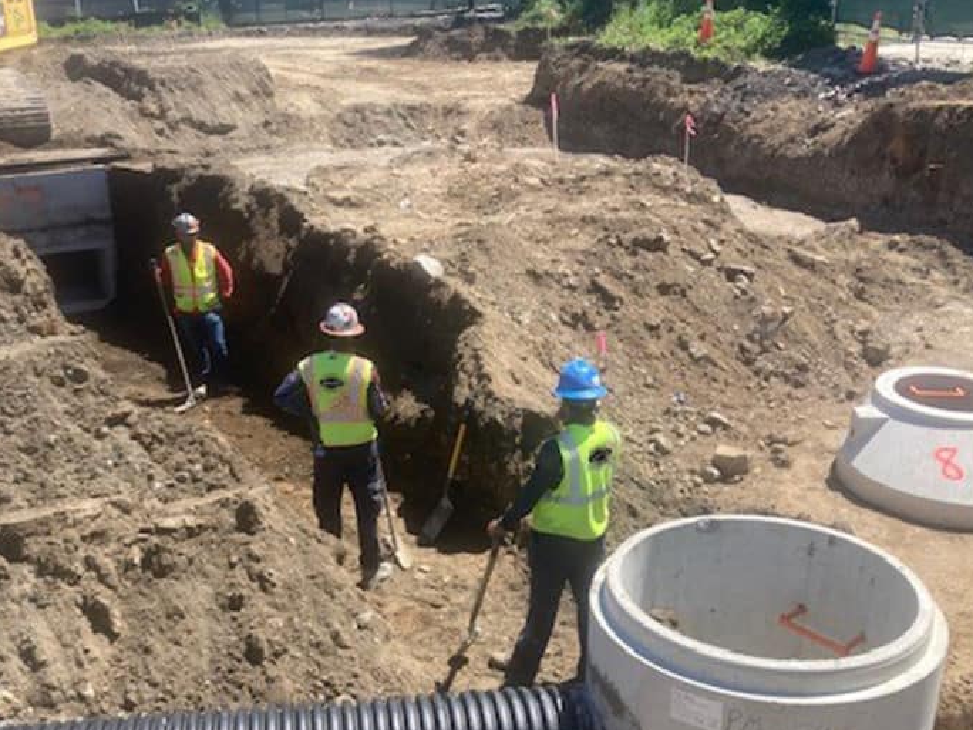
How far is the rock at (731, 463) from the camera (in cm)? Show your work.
Opposite edges: (710, 461), (752, 461)
Actual size: about 33.4 cm
Apparent size = 752 - 710 = 42 px
Focal length: about 1180 px
Depth = focal length * actual size / apparent size = 1180 * 33.4 / 42 = 938.4 cm
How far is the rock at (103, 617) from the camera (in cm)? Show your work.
Opposite edges: (86, 594), (115, 640)
Actual size: about 31.7 cm
Apparent size = sqrt((115 - 86)^2 + (640 - 594)^2) = 54 px
Depth = focal length * actual size / apparent size = 1180 * 31.7 / 54 = 692.7 cm
